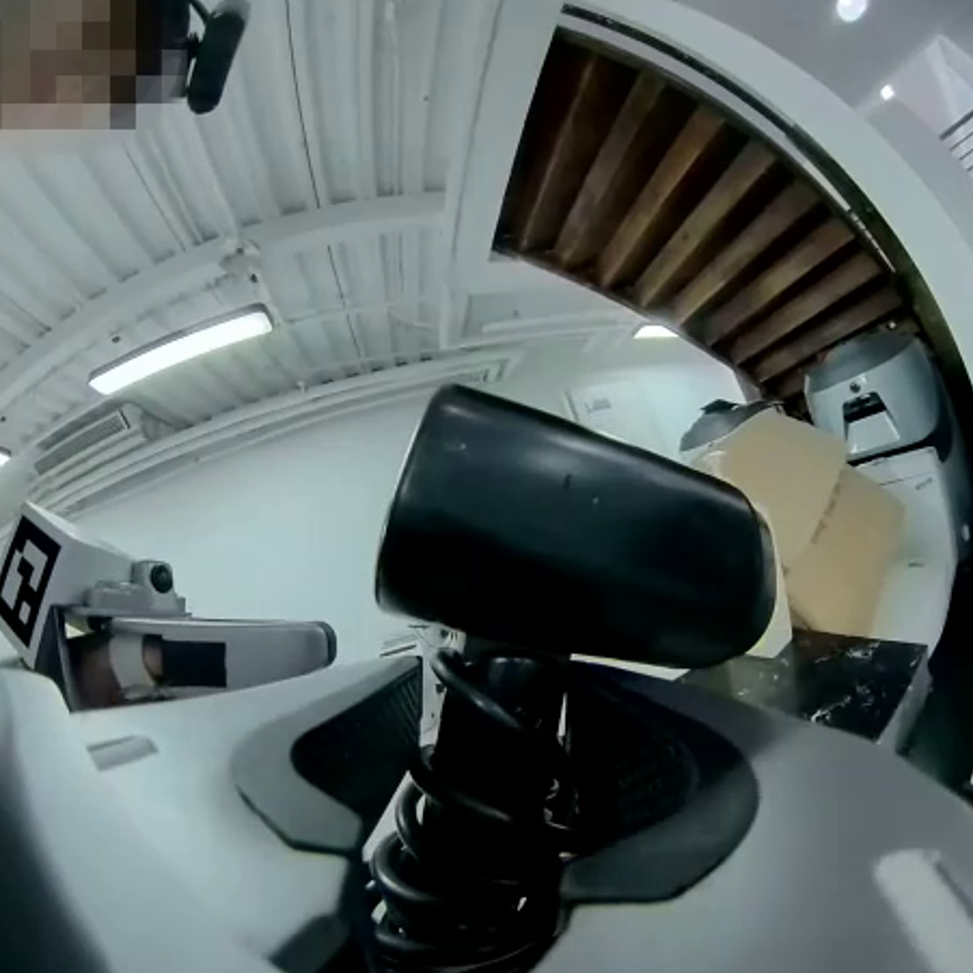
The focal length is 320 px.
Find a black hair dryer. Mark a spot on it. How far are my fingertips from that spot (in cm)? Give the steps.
Where the fingertips would meet: at (481, 662), depth ≈ 10.7 cm
Black hair dryer: at (566, 529), depth ≈ 7.1 cm
Ahead = object depth - fingertip depth = 7.1 - 10.7 = -3.6 cm
Right of the fingertips ≈ 2.1 cm
Down from the fingertips ≈ -4.8 cm
Straight-line distance = sqrt(ahead^2 + right^2 + down^2) = sqrt((-3.6)^2 + 2.1^2 + (-4.8)^2) = 6.4 cm
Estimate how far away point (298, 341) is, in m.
2.09
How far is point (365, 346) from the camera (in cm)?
245.7
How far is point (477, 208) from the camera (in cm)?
126.9
